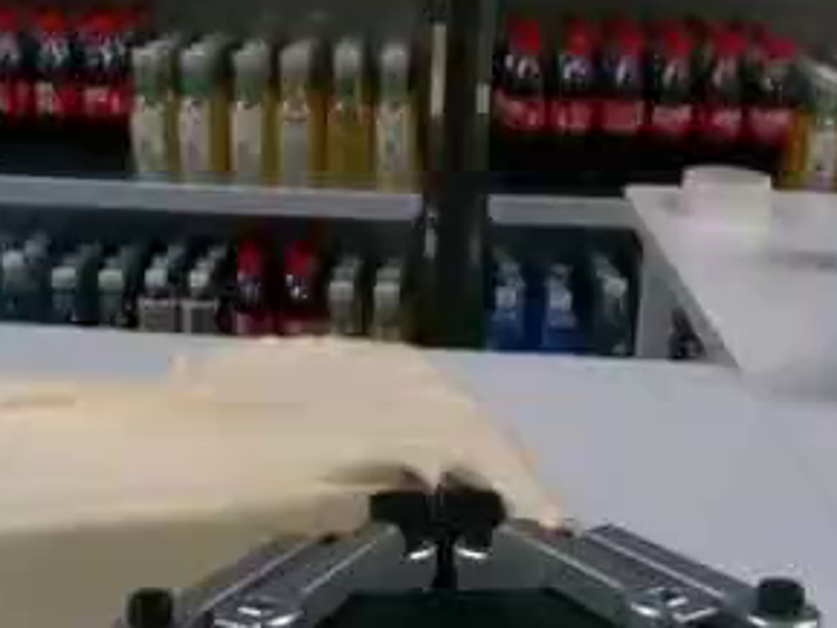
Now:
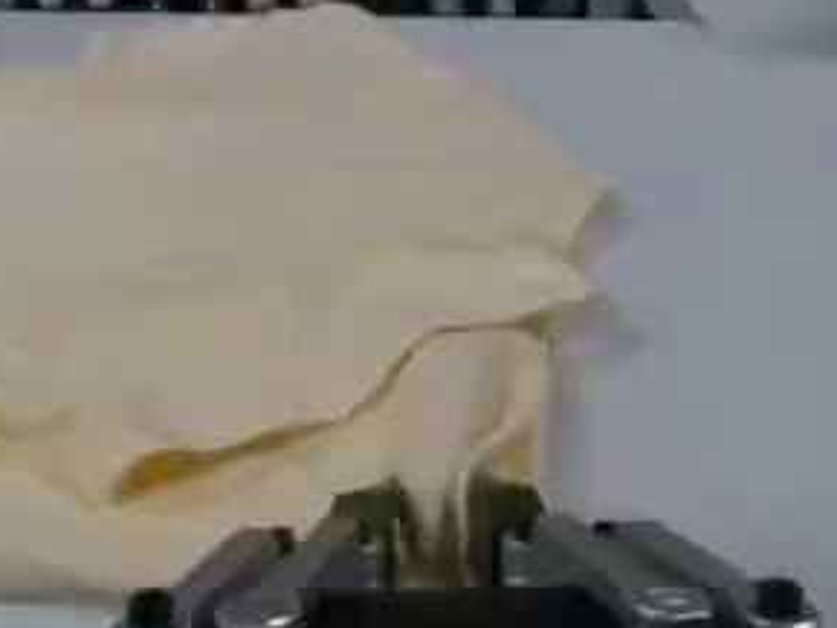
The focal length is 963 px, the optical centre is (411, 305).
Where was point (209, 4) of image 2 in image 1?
[294, 291]
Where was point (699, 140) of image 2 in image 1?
[723, 486]
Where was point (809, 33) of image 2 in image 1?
[825, 377]
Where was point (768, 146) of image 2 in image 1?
[783, 493]
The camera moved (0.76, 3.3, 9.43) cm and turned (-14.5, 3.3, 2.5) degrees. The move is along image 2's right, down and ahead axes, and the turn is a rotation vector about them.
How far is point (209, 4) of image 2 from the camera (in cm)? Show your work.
Same point in image 1: (294, 291)
Lens distortion: small
Without the rotation = (294, 291) rotated by (14.5, -3.3, -2.5) degrees = (226, 46)
Parallax in y = 46 − 4 = 42 px
Pixels from centre = 46 − 305 = -259 px
Depth = (focal length × move down − pixels from centre × move ahead) / parallax = (963 × 3.3 − (-259) × 9.43) / 42 = (3177.9 − (-2442.37)) / 42 = 5620.27 / 42 = 133.8 cm
